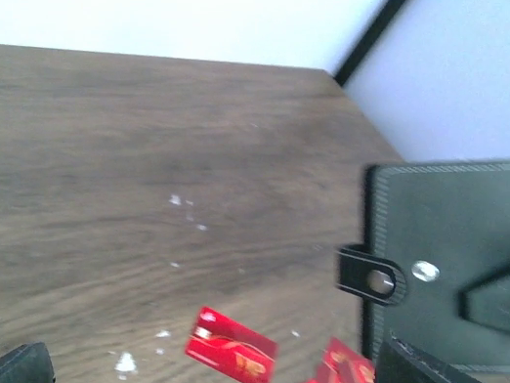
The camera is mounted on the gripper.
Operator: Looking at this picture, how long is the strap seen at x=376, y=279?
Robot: My estimate is 3.4 cm.
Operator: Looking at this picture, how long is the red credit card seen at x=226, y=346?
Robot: My estimate is 8.6 cm.
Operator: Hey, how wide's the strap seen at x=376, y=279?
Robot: Best guess: 2.1 cm.
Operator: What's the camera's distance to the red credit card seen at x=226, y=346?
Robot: Roughly 35.9 cm.
